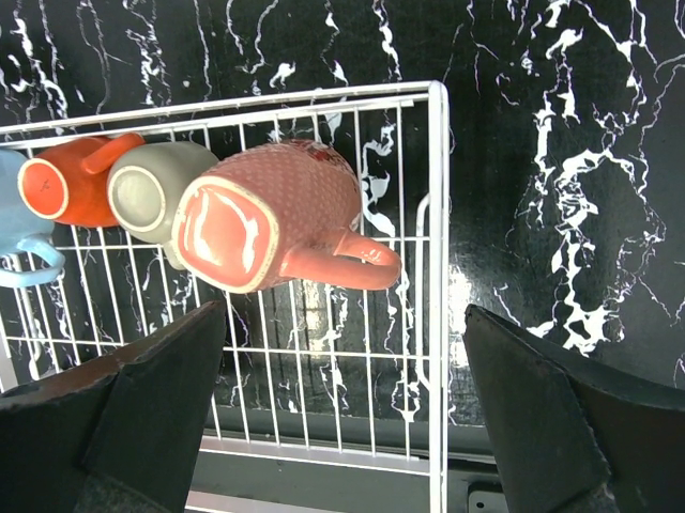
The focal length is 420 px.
Which sideways move, left or right, gets the gripper away from the orange-red mug at (62, 182)?
right
In the picture, would the salmon-pink mug at (270, 218) be moved right or left to get to the light blue mug at (25, 232)?
left
To get to the salmon-pink mug at (270, 218) in this view, which way must the dish rack at (54, 328) slide, left or right?
right
Would a 20 cm advance of the gripper push its fingertips past the spot where they're even with the light blue mug at (25, 232)? Yes or no?
yes
